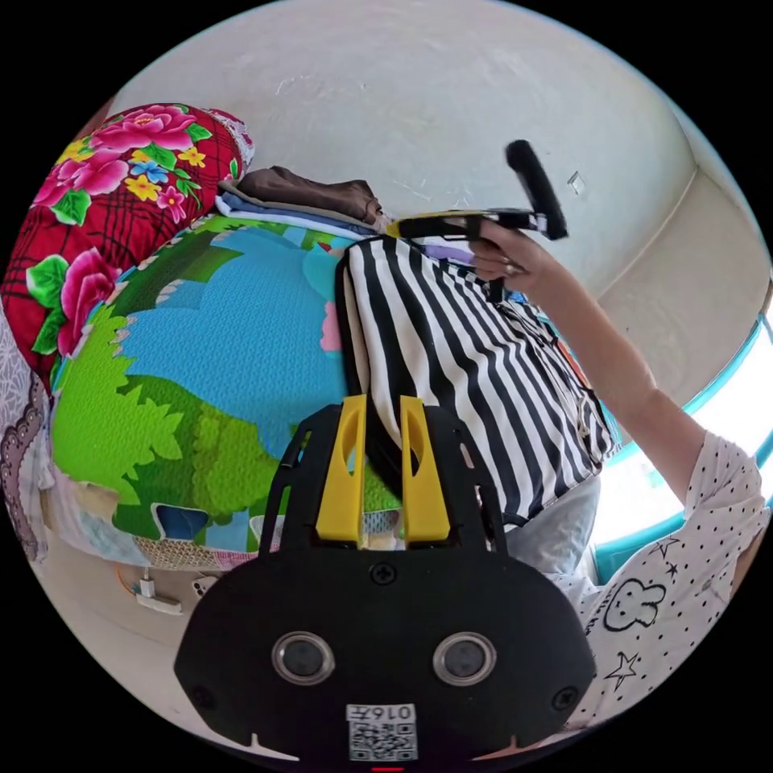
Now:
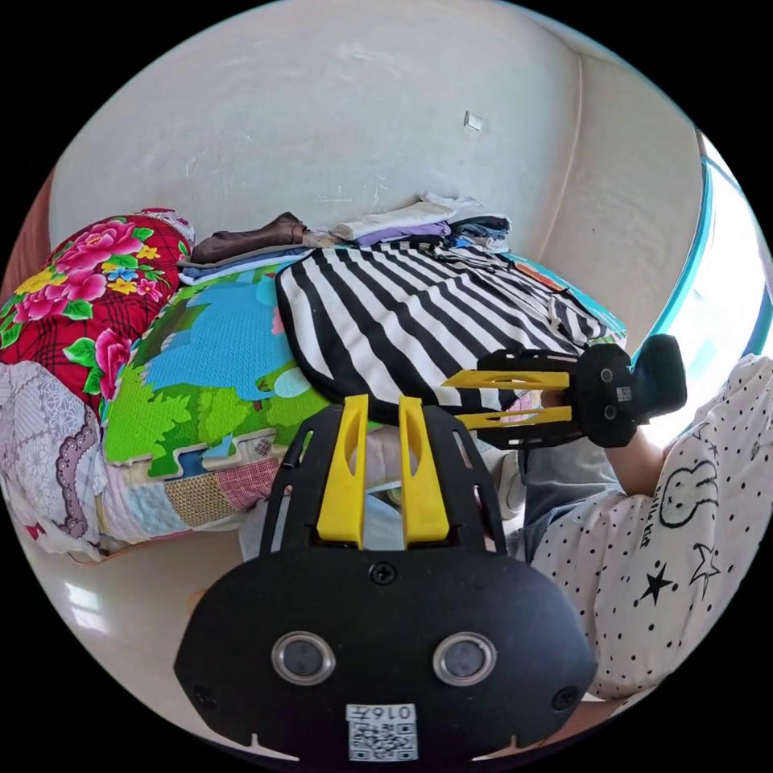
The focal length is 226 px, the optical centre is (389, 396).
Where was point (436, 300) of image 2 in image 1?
[500, 370]
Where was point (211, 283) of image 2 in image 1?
[250, 224]
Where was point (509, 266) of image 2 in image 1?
[553, 341]
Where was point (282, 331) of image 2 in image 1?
[337, 348]
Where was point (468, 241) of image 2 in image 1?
[523, 296]
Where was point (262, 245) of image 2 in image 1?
[326, 207]
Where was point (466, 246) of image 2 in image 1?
[522, 303]
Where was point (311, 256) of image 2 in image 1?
[380, 244]
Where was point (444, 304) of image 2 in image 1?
[505, 378]
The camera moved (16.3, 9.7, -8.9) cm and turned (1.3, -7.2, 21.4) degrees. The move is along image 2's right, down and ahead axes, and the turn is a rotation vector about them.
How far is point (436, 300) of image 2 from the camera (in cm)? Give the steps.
In image 1: (500, 370)
Lens distortion: too large to triangulate
Estimated depth: about 56.7 cm
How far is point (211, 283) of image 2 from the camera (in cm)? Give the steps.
In image 1: (250, 224)
Lens distortion: too large to triangulate
Estimated depth: about 59.7 cm
